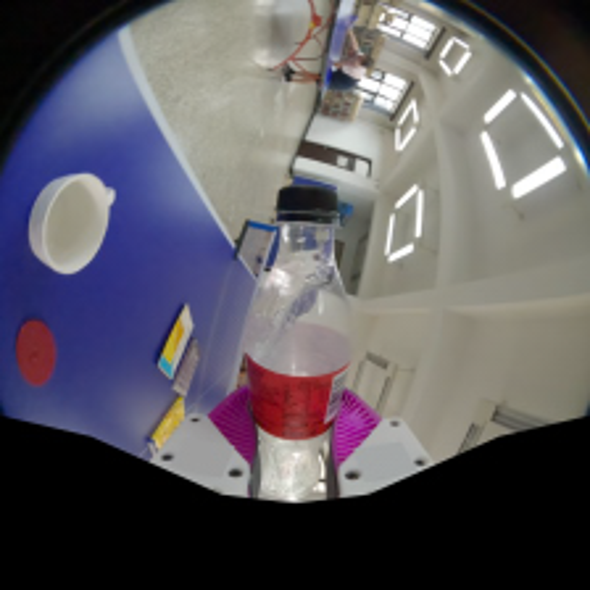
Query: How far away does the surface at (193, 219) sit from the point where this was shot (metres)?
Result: around 0.536 metres
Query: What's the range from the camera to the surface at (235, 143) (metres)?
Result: around 2.183 metres
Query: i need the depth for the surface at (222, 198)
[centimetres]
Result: around 249.8 centimetres
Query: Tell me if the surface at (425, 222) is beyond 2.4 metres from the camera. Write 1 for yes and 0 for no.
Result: 1
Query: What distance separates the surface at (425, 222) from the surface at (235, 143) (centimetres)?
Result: around 418.7 centimetres
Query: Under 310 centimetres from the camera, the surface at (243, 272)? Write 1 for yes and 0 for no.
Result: 1
